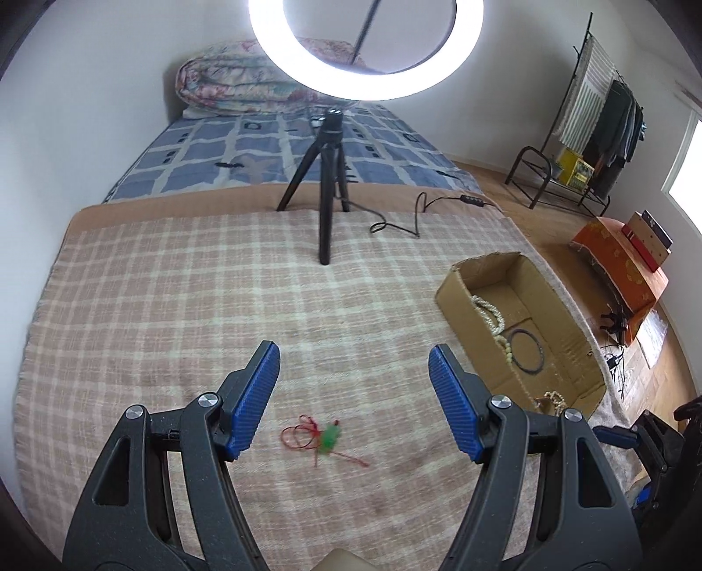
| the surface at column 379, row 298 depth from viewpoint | 339 millimeters |
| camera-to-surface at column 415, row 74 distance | 243 millimeters |
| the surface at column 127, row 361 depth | 208 millimeters |
